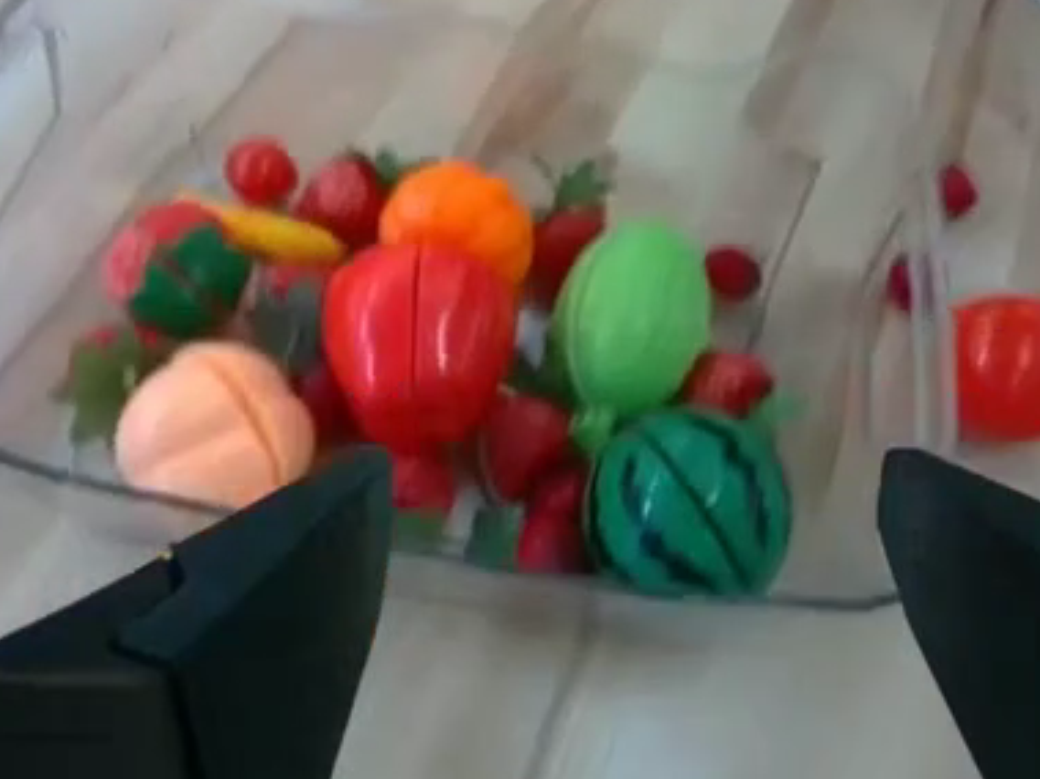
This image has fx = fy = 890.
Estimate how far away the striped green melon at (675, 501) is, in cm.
24.6
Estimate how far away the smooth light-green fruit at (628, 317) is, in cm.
28.9
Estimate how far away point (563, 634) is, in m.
0.28
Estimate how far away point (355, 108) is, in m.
0.36
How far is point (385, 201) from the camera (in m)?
0.31
